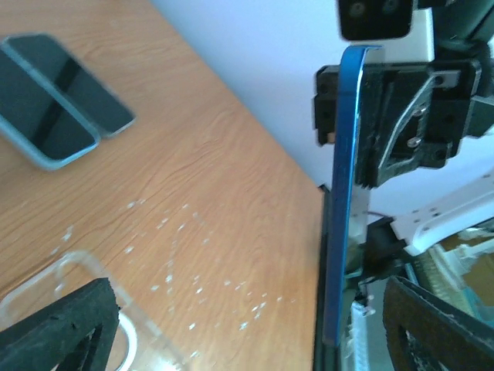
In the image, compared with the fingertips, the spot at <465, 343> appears lower.
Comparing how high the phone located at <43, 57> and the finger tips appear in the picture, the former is higher.
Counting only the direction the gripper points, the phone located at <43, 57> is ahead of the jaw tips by 31.0 centimeters.
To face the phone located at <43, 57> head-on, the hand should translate 24.3 centimeters left and 6.2 centimeters up.
